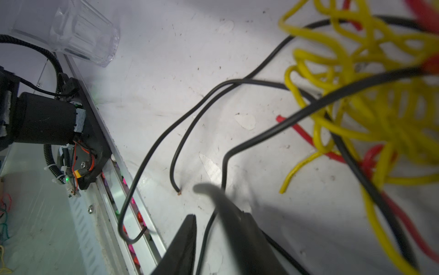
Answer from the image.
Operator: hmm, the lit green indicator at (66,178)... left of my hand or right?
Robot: left
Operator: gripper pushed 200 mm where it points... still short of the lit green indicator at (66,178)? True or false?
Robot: false
